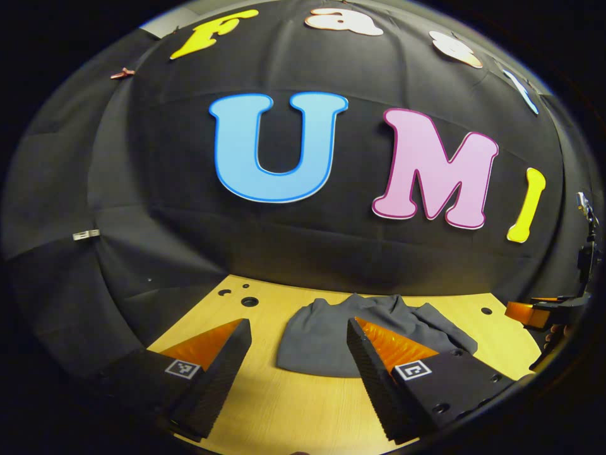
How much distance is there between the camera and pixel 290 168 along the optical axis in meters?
0.456

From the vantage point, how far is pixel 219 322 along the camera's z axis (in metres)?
0.434

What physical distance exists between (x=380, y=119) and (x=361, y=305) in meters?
0.562

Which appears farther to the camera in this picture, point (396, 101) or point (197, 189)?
point (197, 189)

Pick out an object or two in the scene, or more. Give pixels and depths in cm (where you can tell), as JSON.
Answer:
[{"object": "light wood table", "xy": [301, 411]}, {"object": "dark grey collared shirt", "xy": [332, 339], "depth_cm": 40.2}]

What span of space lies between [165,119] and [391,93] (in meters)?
0.628

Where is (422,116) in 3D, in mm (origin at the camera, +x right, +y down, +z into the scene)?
(285, -301, 350)

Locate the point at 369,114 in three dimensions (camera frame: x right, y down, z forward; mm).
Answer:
(154, -296, 381)

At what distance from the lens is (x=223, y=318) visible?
0.452m

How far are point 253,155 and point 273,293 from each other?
46.2cm

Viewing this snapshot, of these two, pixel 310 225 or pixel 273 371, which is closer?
pixel 273 371

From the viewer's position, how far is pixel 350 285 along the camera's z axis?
0.598 meters

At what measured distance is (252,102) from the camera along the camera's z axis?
39.5 cm

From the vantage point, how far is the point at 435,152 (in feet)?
1.235

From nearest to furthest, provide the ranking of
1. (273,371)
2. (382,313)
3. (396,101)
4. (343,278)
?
(273,371), (396,101), (382,313), (343,278)

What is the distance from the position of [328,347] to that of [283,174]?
1.523 feet

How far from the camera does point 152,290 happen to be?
539 mm

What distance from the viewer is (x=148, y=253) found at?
0.533 metres
